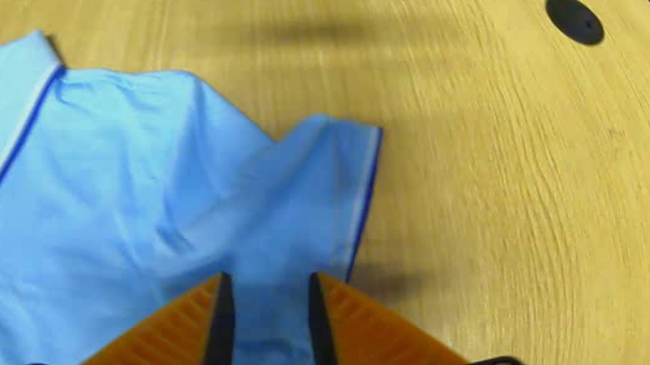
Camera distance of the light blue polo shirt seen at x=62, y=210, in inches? 6.6 in
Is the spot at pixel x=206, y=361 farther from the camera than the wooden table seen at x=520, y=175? no
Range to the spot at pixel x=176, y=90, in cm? 18.5 cm
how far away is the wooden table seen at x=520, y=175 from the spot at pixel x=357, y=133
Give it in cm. 8.7 cm
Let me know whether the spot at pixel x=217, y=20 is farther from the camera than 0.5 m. no
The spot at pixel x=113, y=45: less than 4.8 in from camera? no
